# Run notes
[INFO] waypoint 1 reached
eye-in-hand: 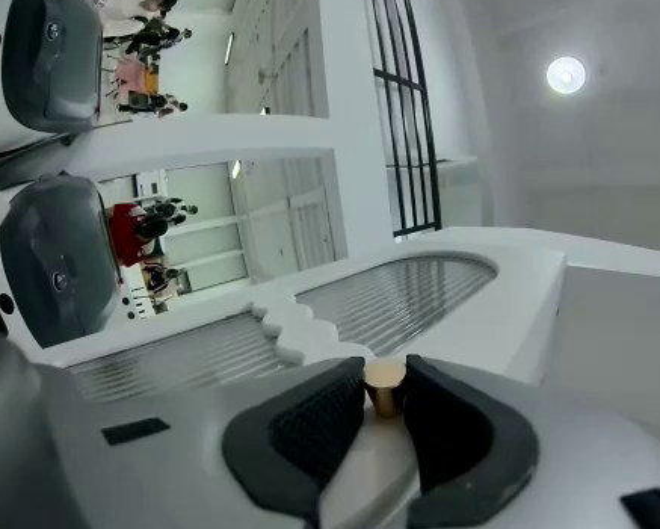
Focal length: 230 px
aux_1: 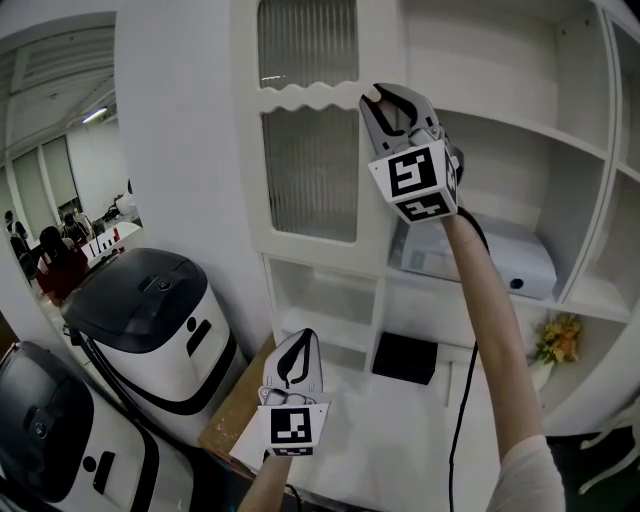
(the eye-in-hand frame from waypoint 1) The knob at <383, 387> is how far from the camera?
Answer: 0.3 feet
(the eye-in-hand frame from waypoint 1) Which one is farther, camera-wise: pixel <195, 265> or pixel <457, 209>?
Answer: pixel <195, 265>
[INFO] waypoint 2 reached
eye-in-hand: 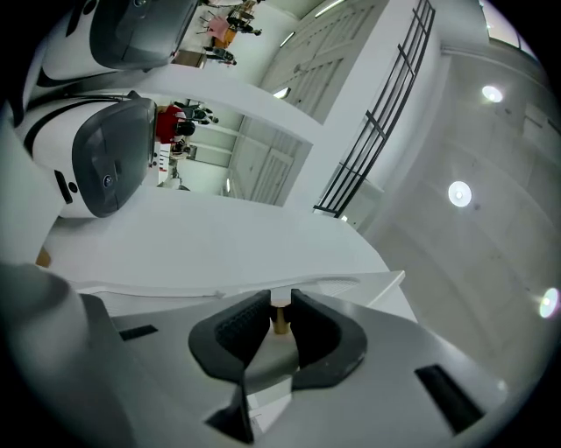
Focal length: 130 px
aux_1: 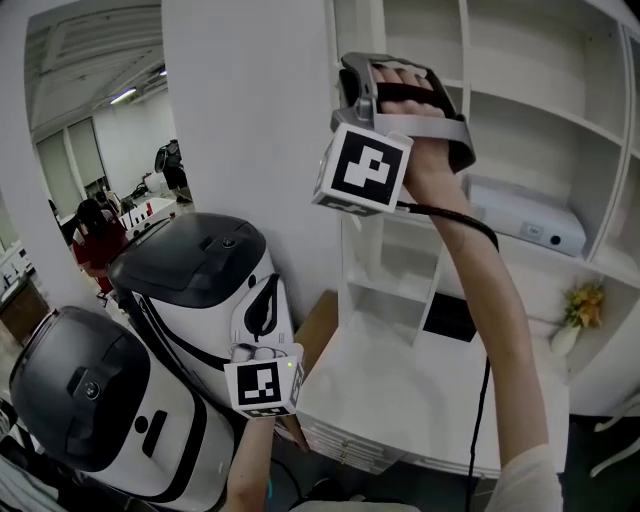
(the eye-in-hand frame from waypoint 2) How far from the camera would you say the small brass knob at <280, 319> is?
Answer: 0.3 feet
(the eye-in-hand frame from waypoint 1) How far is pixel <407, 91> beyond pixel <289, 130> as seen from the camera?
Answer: 1.9 feet
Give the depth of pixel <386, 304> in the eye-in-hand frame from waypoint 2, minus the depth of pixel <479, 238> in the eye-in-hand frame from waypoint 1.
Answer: -2.2 feet
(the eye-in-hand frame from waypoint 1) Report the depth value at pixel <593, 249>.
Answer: 2.4 feet
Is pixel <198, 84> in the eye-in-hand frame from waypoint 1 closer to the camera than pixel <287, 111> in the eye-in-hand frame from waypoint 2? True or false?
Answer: false
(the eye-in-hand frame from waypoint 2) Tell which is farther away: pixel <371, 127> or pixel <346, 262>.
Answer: pixel <371, 127>
